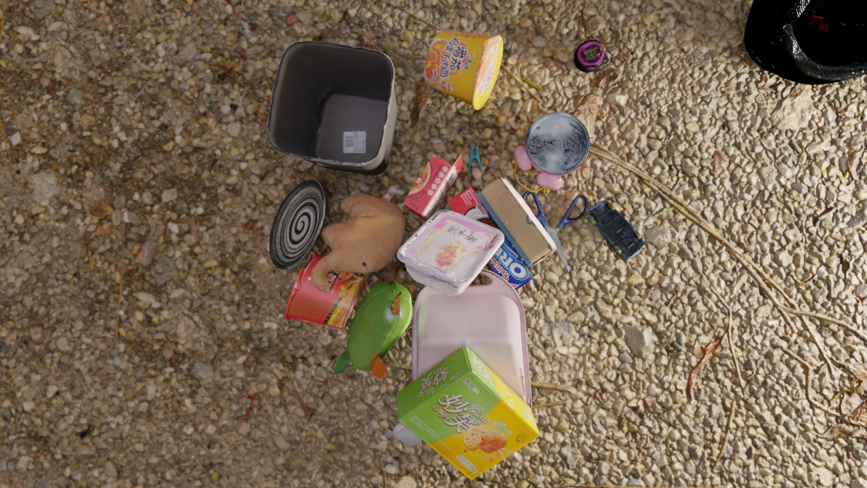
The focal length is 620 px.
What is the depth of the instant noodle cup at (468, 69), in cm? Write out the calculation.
Edges: (475, 34), (475, 110)
Real size: about 14.1 cm
Apparent size = 110 - 34 = 76 px
Depth = focal length * real size / apparent size = 620 * 14.1 / 76 = 115.0 cm
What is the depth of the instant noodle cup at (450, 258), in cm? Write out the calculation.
Edges: (476, 220), (422, 284)
Real size: about 14.5 cm
Apparent size = sqrt((476 - 422)^2 + (284 - 220)^2) = 84 px
Depth = focal length * real size / apparent size = 620 * 14.5 / 84 = 107.0 cm
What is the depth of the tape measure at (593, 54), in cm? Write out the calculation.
Edges: (573, 57), (608, 57)
Real size: about 6.5 cm
Apparent size = 608 - 573 = 35 px
Depth = focal length * real size / apparent size = 620 * 6.5 / 35 = 115.1 cm
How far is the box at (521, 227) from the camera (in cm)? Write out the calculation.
Edges: (489, 183), (543, 258)
Real size: about 17.0 cm
Apparent size = sqrt((543 - 489)^2 + (258 - 183)^2) = 92 px
Depth = focal length * real size / apparent size = 620 * 17.0 / 92 = 114.6 cm
